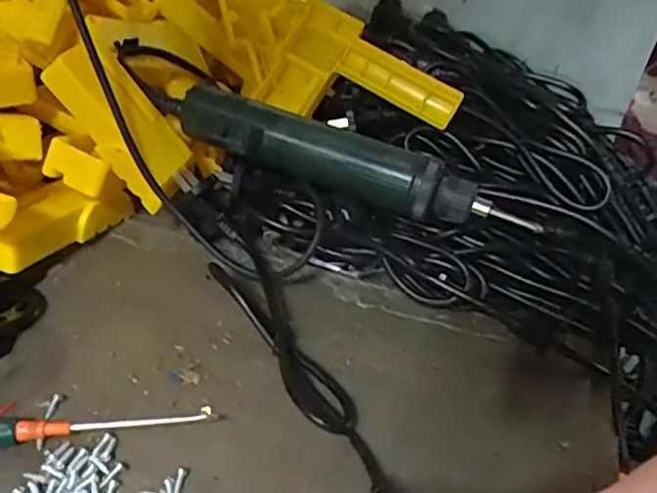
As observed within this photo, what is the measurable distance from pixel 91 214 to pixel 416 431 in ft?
0.876

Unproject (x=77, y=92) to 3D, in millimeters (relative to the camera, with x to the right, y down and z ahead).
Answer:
(-161, -99, 403)

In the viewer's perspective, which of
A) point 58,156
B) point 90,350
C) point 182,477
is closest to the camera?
point 182,477

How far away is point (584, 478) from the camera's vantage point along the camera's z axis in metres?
0.343

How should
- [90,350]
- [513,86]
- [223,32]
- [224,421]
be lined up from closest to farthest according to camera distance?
[224,421], [90,350], [513,86], [223,32]

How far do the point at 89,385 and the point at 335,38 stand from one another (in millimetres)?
322

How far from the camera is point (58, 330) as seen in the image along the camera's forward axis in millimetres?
395

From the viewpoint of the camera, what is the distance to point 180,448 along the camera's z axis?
0.330 metres

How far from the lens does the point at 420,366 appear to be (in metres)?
0.391

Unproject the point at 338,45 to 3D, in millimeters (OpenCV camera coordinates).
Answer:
(8, -162, 505)

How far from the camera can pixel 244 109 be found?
42.7 centimetres

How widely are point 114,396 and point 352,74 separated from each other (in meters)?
0.286

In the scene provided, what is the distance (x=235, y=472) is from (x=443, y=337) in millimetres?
162

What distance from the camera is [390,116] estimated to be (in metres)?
0.497

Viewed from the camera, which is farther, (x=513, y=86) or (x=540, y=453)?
(x=513, y=86)

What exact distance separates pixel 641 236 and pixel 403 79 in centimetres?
21.0

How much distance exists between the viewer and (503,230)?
0.436 m

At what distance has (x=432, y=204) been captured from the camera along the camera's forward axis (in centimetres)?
40.4

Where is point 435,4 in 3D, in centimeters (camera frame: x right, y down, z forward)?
(9.7, -22.0, 57.1)

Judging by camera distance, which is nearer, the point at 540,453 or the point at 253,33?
the point at 540,453

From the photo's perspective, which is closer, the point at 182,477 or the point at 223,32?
the point at 182,477

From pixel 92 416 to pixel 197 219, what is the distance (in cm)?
14.9

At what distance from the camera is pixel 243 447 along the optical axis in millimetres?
337
